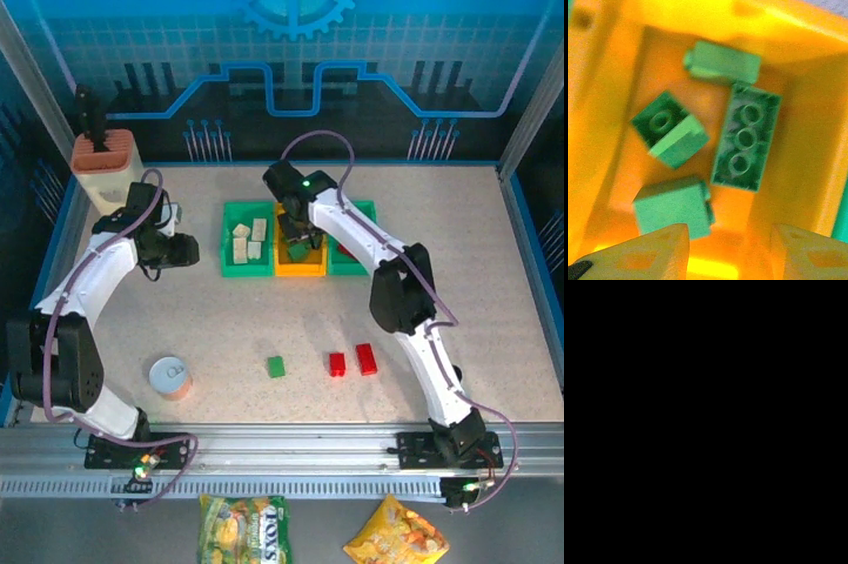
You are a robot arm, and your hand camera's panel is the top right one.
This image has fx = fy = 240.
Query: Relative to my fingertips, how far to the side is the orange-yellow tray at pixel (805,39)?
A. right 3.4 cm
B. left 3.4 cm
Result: A
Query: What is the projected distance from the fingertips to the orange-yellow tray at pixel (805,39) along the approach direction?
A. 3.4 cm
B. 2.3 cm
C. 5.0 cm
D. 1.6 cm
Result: C
